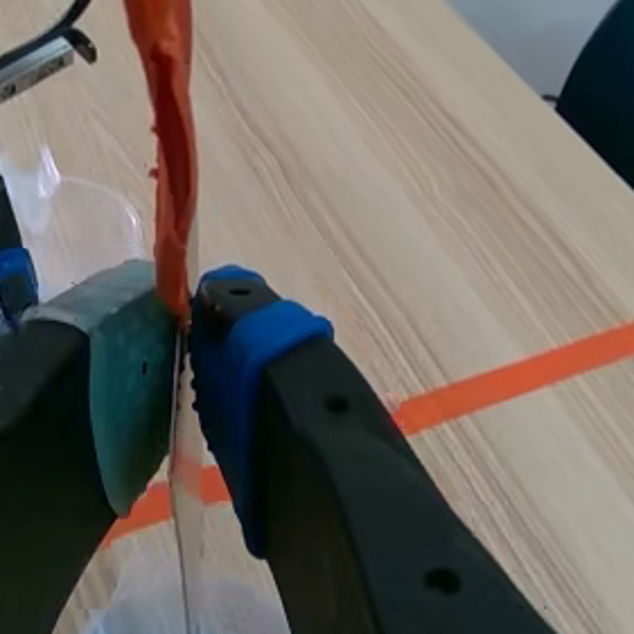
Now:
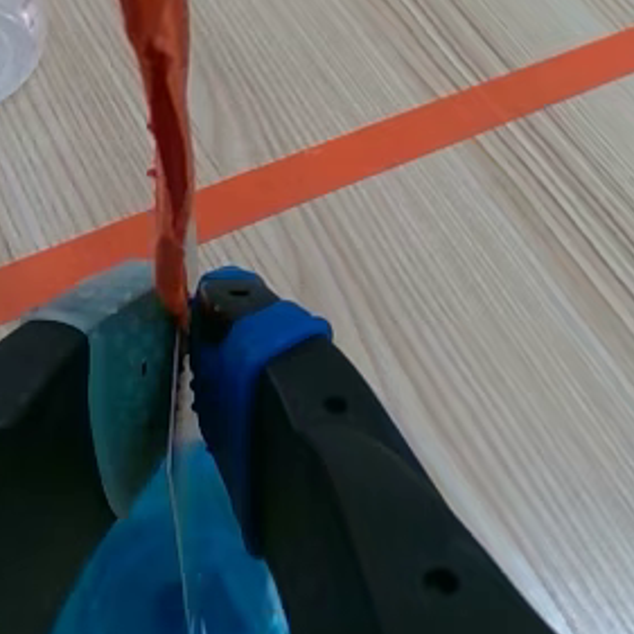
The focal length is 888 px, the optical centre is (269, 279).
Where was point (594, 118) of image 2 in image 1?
[504, 422]
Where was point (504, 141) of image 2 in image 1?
[439, 436]
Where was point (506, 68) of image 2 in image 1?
[446, 381]
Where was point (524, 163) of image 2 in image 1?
[451, 454]
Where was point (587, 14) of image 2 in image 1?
[509, 342]
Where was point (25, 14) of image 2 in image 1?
hidden
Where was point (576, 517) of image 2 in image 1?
out of view
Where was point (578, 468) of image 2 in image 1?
out of view
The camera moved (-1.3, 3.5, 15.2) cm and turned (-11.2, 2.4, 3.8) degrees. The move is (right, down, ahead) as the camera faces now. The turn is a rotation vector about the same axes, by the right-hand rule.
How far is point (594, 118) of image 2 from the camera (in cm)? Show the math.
Same point in image 1: (504, 422)
Lens distortion: small
With the camera's turn undone = (504, 422) rotated by (11.2, -2.4, -3.8) degrees = (465, 232)
Shift in x = 465 - 594 = -129 px
Pixels from centre = 465 - 269 = 196 px
Depth = (focal length * move right - pixels from centre * move ahead) / shift = (888 * (-1.3) - 196 * 15.2) / (-129) = (-1154.4 - 2979.2) / (-129) = -4133.6 / (-129) = 32.0 cm
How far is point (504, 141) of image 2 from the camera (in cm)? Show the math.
Same point in image 1: (439, 436)
Lens distortion: small
With the camera's turn undone = (439, 436) rotated by (11.2, -2.4, -3.8) degrees = (403, 250)
Shift in y = 250 - 141 = 109 px
Pixels from centre = 250 - 279 = -29 px
Depth = (focal length * move down - pixels from centre * move ahead) / shift = (888 * 3.5 - (-29) * 15.2) / 109 = (3108 - (-440.8)) / 109 = 3548.8 / 109 = 32.6 cm
